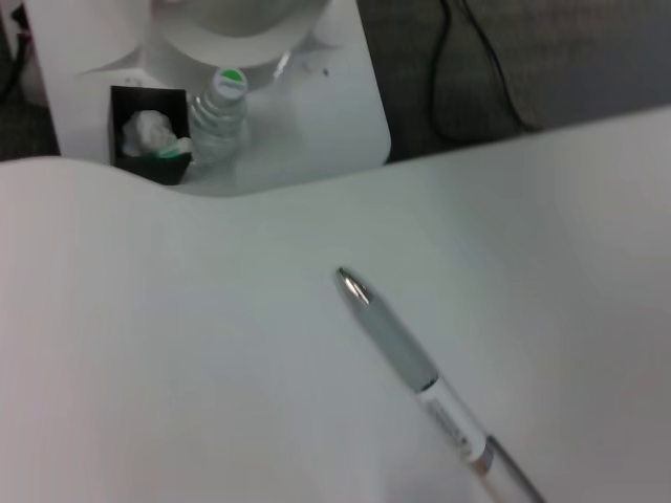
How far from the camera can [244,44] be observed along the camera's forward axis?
65.7 centimetres

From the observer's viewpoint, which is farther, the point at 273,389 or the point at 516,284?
the point at 516,284

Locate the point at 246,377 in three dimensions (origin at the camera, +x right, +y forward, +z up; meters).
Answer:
(-0.034, 0.226, -0.044)

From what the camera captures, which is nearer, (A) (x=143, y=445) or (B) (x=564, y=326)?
(A) (x=143, y=445)

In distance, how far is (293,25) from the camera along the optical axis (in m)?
0.66

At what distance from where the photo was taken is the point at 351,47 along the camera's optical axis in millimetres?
801

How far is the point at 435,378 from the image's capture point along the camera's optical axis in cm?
24.2

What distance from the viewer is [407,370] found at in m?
0.24

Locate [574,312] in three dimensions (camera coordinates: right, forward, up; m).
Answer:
(0.101, 0.280, -0.026)

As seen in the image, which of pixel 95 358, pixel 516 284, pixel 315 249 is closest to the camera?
pixel 95 358

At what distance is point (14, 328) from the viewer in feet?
0.67

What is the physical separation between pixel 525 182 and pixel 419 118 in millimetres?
918

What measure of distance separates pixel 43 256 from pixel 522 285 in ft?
0.61

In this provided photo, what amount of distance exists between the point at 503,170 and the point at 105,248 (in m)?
0.17

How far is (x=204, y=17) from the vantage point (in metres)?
0.60

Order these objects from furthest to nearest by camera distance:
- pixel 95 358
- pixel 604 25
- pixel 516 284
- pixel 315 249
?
pixel 604 25
pixel 516 284
pixel 315 249
pixel 95 358

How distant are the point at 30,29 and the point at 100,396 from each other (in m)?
0.58

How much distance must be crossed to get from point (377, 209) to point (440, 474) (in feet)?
0.35

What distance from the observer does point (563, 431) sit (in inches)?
10.62

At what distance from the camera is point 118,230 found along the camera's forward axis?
218mm

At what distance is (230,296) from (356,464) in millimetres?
78

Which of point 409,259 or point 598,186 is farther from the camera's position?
point 598,186

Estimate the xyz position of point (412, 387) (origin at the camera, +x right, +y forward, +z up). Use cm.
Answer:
(2.7, 24.3, -5.1)
